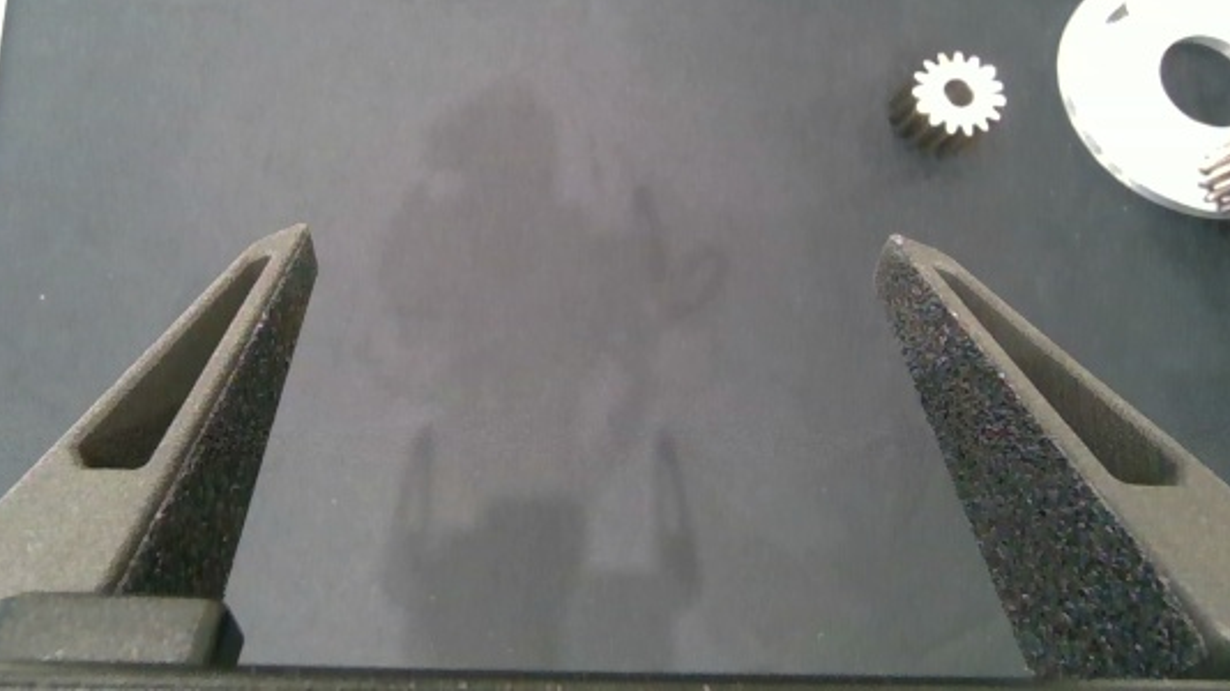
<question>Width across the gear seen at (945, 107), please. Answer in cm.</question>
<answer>About 4.0 centimetres</answer>
